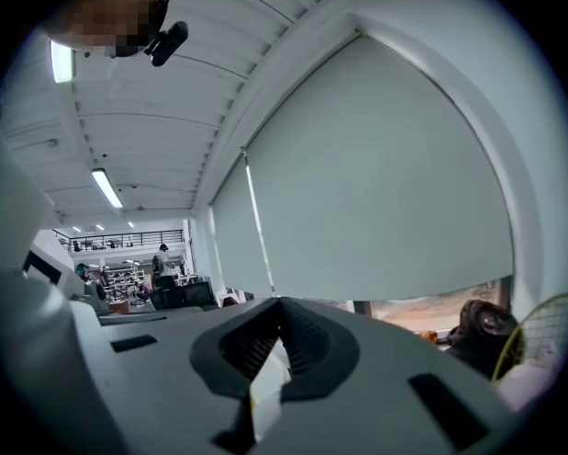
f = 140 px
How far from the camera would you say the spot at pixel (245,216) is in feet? 6
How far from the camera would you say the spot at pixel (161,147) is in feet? 5
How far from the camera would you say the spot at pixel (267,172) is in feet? 4
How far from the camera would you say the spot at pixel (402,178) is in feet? 2
